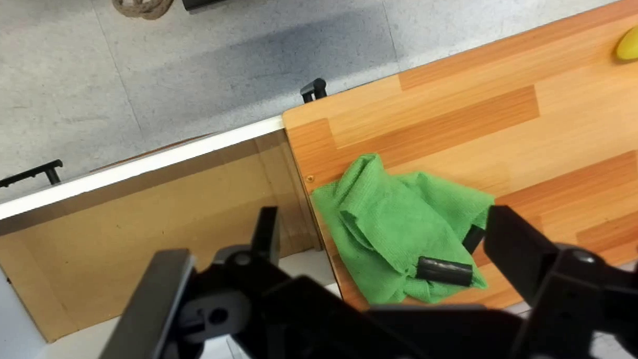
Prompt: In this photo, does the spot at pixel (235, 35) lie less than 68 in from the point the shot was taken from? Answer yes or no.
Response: yes

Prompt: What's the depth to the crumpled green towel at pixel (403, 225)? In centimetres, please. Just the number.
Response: 31

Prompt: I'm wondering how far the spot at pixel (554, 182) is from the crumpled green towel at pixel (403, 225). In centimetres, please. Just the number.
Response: 17

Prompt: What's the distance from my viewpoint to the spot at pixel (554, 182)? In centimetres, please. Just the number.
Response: 36

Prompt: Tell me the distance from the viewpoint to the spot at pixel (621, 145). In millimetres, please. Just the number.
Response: 363

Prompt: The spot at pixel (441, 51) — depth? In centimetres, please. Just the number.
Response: 90

